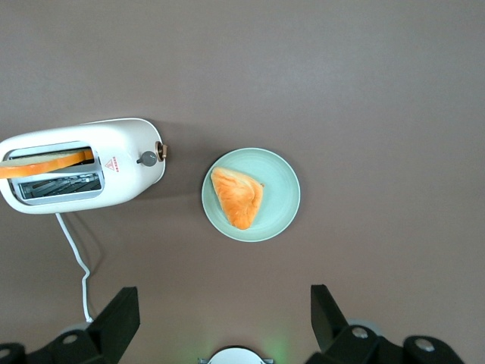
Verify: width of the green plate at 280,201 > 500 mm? No
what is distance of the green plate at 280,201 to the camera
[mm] Roughly 602 mm
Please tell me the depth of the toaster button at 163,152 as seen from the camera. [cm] Roughly 55.0 cm
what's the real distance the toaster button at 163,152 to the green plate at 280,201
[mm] Roughly 252 mm
